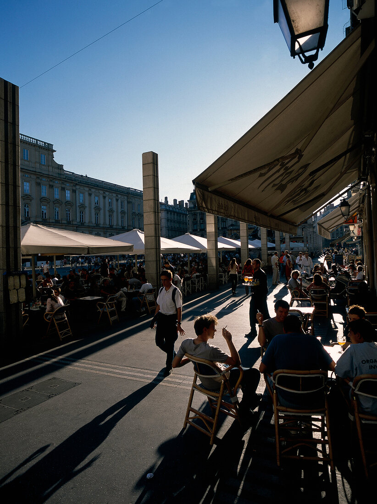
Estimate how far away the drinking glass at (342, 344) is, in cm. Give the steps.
Endpoints: (341, 336), (341, 353)
True span ≈ 21.4 cm
Span in the image = 353 - 336 = 17 px
Focal length ≈ 310 px
Distance = focal length × true span / span in the image = 310 × 21.4 / 17 = 390.2 cm
